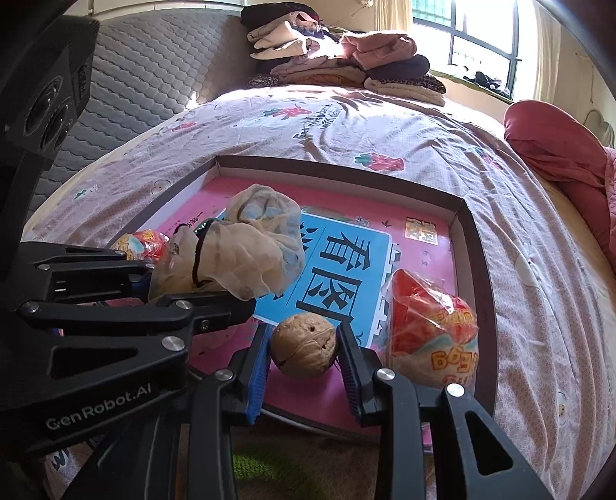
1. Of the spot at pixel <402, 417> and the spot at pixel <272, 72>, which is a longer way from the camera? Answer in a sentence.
Depth comparison of the spot at pixel <402, 417> and the spot at pixel <272, 72>: the farther is the spot at pixel <272, 72>.
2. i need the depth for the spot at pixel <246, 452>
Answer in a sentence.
The distance from the camera to the spot at pixel <246, 452> is 85 mm.
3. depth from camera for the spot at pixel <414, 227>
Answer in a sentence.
From the viewpoint of this photo, the spot at pixel <414, 227> is 205 mm away.
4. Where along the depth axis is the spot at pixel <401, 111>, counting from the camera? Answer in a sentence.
The distance from the camera to the spot at pixel <401, 111> is 481 mm.
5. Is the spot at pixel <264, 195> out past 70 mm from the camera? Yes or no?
yes
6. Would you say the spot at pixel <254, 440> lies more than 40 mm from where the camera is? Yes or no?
yes
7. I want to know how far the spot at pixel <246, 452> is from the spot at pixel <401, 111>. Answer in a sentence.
The direct distance between the spot at pixel <246, 452> and the spot at pixel <401, 111> works out to 696 mm.
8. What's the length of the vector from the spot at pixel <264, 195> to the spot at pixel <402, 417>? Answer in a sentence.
The straight-line distance between the spot at pixel <264, 195> and the spot at pixel <402, 417> is 131 mm.
